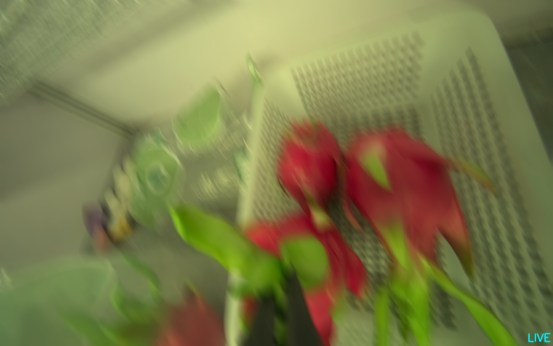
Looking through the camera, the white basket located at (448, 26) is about 0.205 metres away.
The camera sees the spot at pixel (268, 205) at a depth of 0.261 metres.
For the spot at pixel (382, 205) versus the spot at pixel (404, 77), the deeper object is the spot at pixel (404, 77).
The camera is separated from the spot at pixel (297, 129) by 0.238 metres.
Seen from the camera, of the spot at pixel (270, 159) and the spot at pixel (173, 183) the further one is the spot at pixel (173, 183).
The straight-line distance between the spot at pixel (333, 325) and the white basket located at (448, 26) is 0.288 metres.
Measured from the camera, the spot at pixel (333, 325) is 0.132 metres away.
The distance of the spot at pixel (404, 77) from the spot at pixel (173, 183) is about 0.378 metres.
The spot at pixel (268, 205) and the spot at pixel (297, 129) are 0.101 metres apart.
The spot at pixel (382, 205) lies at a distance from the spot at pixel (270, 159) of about 0.151 metres.
